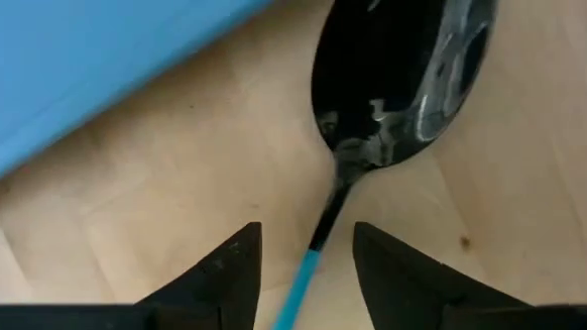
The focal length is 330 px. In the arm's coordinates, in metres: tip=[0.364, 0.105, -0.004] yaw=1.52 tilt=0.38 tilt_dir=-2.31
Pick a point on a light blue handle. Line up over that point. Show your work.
Light blue handle: at (297, 288)
Going straight down, the gripper lands at: (315, 236)
Offset right in the picture ≈ -0.007 m
Offset up in the picture ≈ -0.020 m
Picture right, in the arm's axes = (cos(yaw), sin(yaw)) = (cos(1.52), sin(1.52)) = (0.051, 0.999)
Picture up, in the arm's axes = (-sin(yaw), cos(yaw)) = (-0.999, 0.051)
Move = offset right × picture right + offset up × picture up = -0.007 × (0.051, 0.999) + (-0.020) × (-0.999, 0.051) = (0.020, -0.008) m
New position = tip + move = (0.364, 0.105) + (0.020, -0.008) = (0.384, 0.097) m
Length of the move = √(0.020² + (-0.008)²) = 0.022 m
Already lined up (within 0.02 m)? 0.022 ≥ 0.02, so no
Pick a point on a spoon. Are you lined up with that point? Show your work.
Spoon: at (399, 71)
Going straight down, the gripper lands at: (315, 236)
Offset right in the picture ≈ 0.026 m
Offset up in the picture ≈ 0.052 m
Picture right, in the arm's axes = (cos(yaw), sin(yaw)) = (cos(1.52), sin(1.52)) = (0.051, 0.999)
Picture up, in the arm's axes = (-sin(yaw), cos(yaw)) = (-0.999, 0.051)
Move = offset right × picture right + offset up × picture up = 0.026 × (0.051, 0.999) + 0.052 × (-0.999, 0.051) = (-0.051, 0.029) m
New position = tip + move = (0.364, 0.105) + (-0.051, 0.029) = (0.313, 0.134) m
Length of the move = √((-0.051)² + 0.029²) = 0.059 m
Lined up (within 0.02 m)? 0.059 ≥ 0.02, so no
